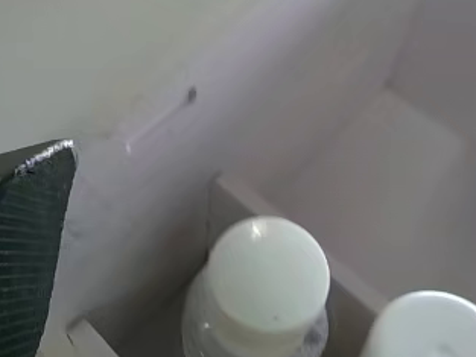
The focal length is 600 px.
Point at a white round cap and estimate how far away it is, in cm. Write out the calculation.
Location: (266, 274)
Edge pixels: (209, 289), (327, 289)
Span in the image = 327 - 209 = 118 px
True span ≈ 2.4 cm
Distance from the camera = focal length × true span / span in the image = 600 × 2.4 / 118 = 12.2 cm
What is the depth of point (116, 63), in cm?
13.0
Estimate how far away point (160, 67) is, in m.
0.130
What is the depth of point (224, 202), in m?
0.174
